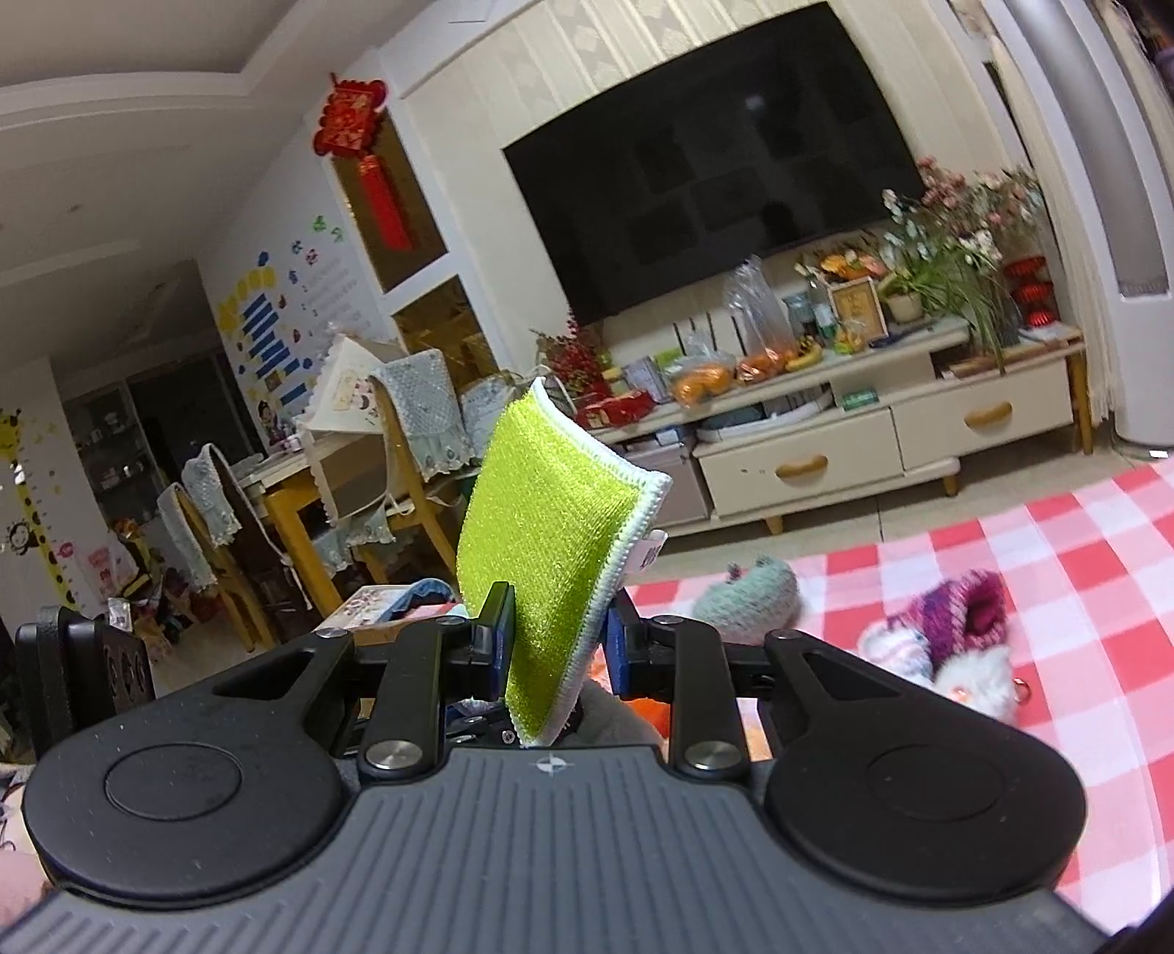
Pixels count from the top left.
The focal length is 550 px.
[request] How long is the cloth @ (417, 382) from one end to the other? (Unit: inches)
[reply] ~16.2 inches.
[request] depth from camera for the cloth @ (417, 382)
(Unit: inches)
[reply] ~69.0 inches.
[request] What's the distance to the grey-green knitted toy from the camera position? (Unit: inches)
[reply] ~15.5 inches.
